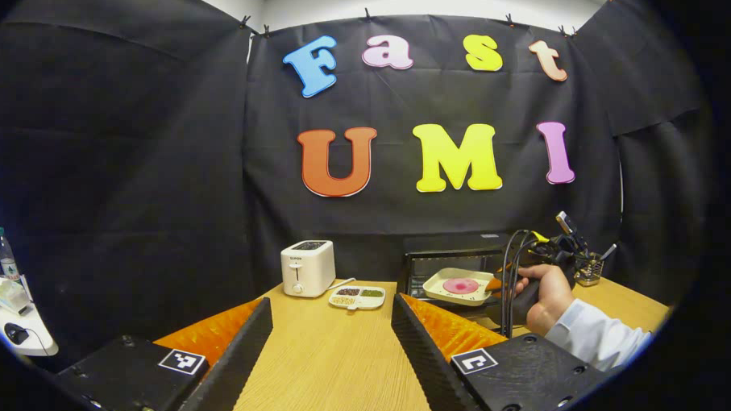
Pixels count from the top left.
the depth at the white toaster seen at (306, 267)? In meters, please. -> 0.65 meters
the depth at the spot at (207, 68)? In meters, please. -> 0.70 meters
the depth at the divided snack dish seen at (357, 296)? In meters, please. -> 0.66 meters
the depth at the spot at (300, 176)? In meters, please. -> 0.94 meters
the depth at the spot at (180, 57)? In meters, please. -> 0.58 meters
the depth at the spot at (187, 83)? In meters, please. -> 0.64 meters
